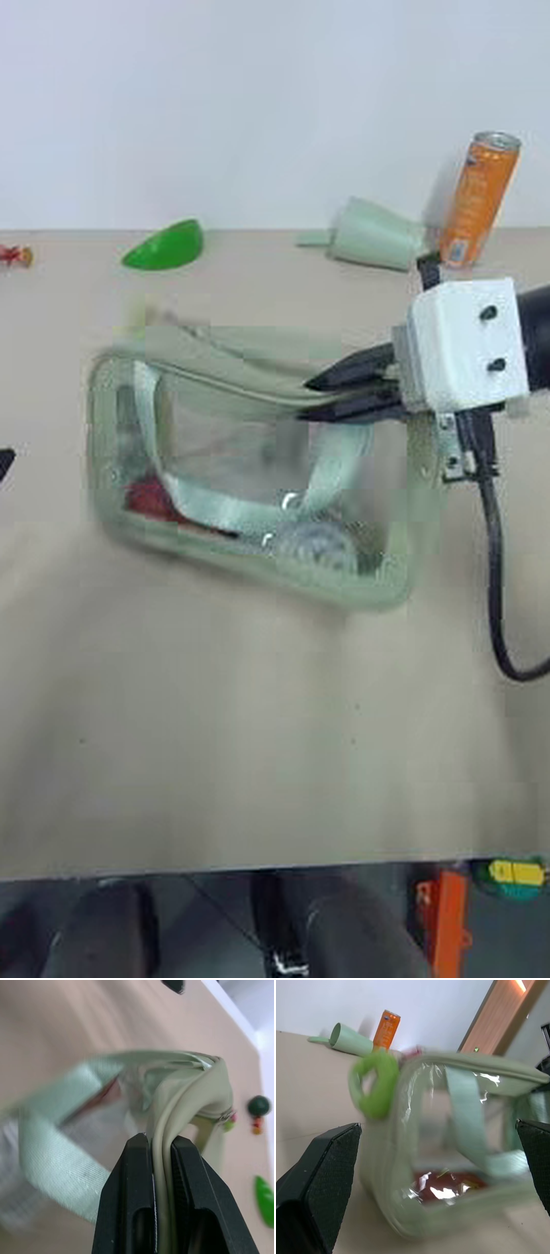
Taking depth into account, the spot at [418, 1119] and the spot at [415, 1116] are 4 millimetres apart.
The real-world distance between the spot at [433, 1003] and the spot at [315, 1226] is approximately 918 millimetres.
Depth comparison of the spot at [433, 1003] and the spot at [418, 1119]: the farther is the spot at [433, 1003].
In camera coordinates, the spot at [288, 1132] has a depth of 284 millimetres.
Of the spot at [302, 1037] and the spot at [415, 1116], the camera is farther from the spot at [302, 1037].
